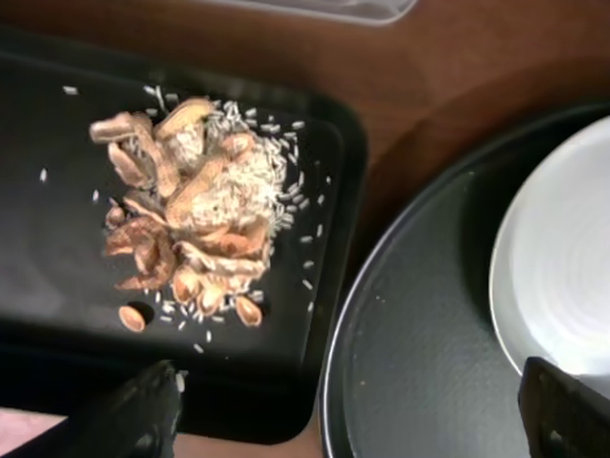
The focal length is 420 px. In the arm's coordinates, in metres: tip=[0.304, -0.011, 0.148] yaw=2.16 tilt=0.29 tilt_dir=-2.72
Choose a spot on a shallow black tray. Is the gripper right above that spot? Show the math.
Shallow black tray: pixel (38, 347)
Where the gripper would land: (339, 256)
Gap right in the picture ≈ -0.182 m
Gap up in the picture ≈ -0.061 m
Picture right, in the arm's axes = (cos(yaw), sin(yaw)) = (cos(2.16), sin(2.16)) = (-0.556, 0.831)
Picture up, in the arm's axes = (-sin(yaw), cos(yaw)) = (-0.831, -0.556)
Move = gap right × picture right + gap up × picture up = -0.182 × (-0.556, 0.831) + (-0.061) × (-0.831, -0.556) = (0.152, -0.117) m
New position = tip + move = (0.304, -0.011) + (0.152, -0.117) = (0.456, -0.128) m
Distance to move = √(0.152² + (-0.117)²) = 0.192 m
Lined up (within 0.02 m)? 0.192 ≥ 0.02, so no
